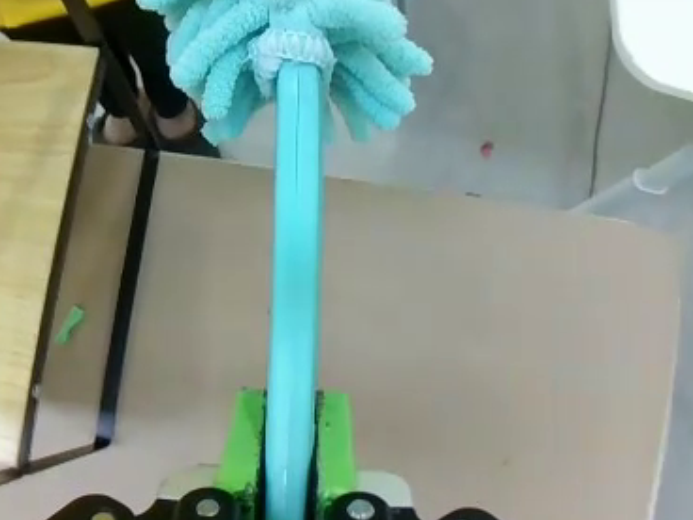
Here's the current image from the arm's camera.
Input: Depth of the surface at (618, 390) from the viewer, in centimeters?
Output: 42.4 cm
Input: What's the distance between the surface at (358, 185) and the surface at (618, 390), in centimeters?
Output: 21.9 cm
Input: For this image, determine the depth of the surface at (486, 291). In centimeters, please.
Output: 43.9 cm
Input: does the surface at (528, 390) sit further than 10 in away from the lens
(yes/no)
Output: Yes
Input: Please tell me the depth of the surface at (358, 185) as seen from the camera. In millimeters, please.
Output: 454 mm
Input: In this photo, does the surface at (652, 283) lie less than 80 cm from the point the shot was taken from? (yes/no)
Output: Yes
